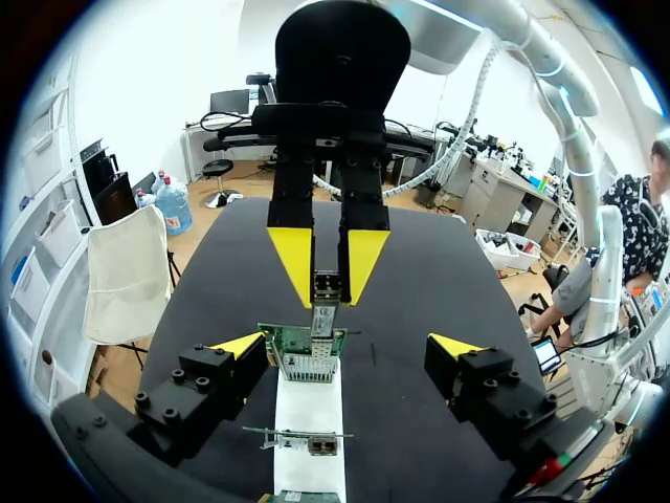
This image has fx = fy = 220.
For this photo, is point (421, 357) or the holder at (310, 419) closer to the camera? The holder at (310, 419)
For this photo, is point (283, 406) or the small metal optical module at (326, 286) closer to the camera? The small metal optical module at (326, 286)
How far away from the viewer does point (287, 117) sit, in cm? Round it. 12 centimeters
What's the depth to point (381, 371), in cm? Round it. 27 centimeters
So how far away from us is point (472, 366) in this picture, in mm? 62 millimeters
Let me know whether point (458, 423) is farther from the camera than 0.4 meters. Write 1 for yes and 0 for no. 0
